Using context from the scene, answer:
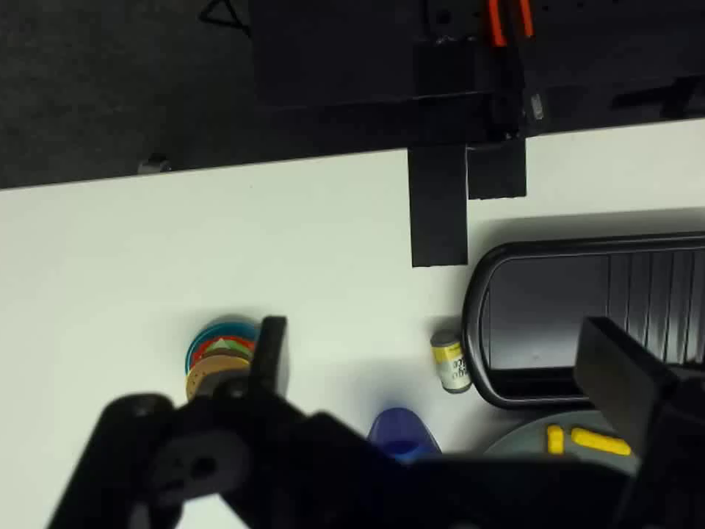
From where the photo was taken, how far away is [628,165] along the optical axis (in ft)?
1.583

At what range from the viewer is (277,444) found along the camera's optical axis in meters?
0.092

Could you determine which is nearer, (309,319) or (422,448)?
(422,448)

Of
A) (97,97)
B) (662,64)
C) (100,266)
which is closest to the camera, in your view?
(662,64)

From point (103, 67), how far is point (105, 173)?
24.7cm

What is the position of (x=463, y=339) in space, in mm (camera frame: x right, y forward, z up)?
(99, 488, -67)

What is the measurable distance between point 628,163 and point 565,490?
1.508 ft

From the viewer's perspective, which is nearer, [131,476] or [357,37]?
[131,476]

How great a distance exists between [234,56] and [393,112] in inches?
15.31

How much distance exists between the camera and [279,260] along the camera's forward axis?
19.94 inches

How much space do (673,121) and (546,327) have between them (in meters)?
0.207

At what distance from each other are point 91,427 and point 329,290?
29.1cm

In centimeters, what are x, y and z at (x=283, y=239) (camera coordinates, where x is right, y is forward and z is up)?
(-6.5, 50.2, 2.4)

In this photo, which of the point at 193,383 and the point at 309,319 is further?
the point at 309,319

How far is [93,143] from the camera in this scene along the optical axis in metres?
1.288

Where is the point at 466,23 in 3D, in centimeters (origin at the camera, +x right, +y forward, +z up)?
(9.3, 44.5, 19.7)

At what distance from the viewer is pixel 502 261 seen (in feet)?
1.552

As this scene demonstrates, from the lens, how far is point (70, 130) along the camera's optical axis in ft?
4.203

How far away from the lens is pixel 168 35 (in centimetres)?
122.9

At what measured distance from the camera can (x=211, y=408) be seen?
111 millimetres

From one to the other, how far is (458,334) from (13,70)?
4.198ft

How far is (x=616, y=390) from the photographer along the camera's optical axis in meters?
0.141

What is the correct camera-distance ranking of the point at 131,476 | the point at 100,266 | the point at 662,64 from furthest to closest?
the point at 100,266 → the point at 662,64 → the point at 131,476
